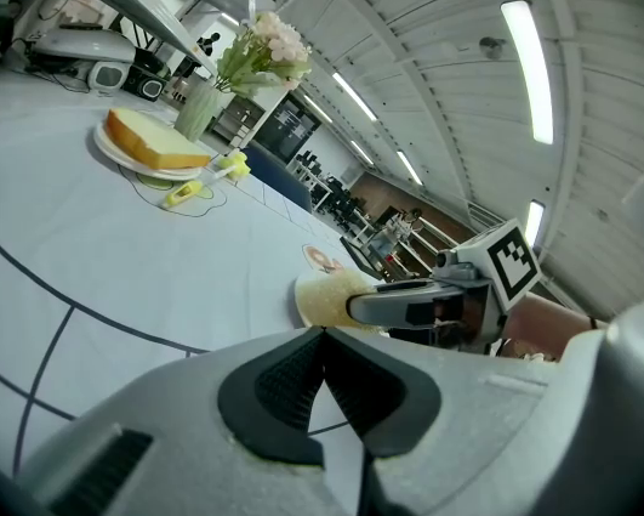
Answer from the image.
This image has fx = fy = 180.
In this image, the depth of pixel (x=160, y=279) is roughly 104mm.
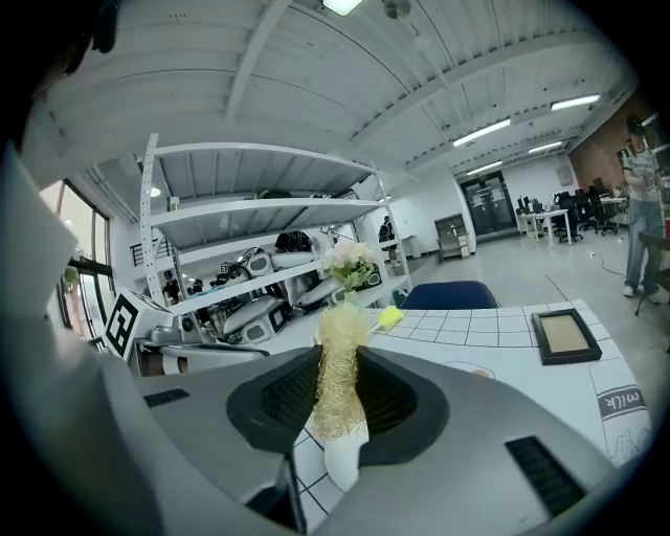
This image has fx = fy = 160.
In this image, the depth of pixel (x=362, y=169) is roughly 1514mm.
